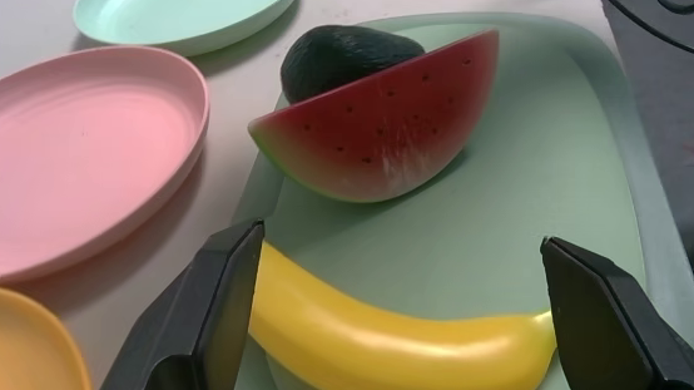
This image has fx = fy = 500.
(1) how far away is the avocado at (330, 57) from the camera in this shot
a) 8.6 centimeters
b) 24.3 centimeters
c) 14.4 centimeters
d) 5.1 centimeters
Solution: b) 24.3 centimeters
(2) Estimate the distance that separates the banana at (391, 364) and the avocado at (330, 57).
a) 15.1 centimeters
b) 9.2 centimeters
Solution: a) 15.1 centimeters
(3) Along whichever side is longest, how long is the red watermelon wedge at (368, 141)?
a) 19.8 centimeters
b) 10.4 centimeters
Solution: b) 10.4 centimeters
